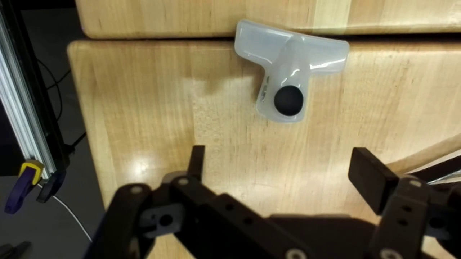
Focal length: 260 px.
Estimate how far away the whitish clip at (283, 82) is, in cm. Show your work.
True span ≈ 6.5 cm
Edge pixels: (275, 121), (294, 32)
Apparent span = √((294 − 275)² + (121 − 32)²) = 91 px
Depth = focal length × true span ÷ apparent span = 260 × 6.5 ÷ 91 = 18.6 cm
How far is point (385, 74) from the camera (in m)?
0.221
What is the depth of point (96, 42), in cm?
20.8
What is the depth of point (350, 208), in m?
0.288
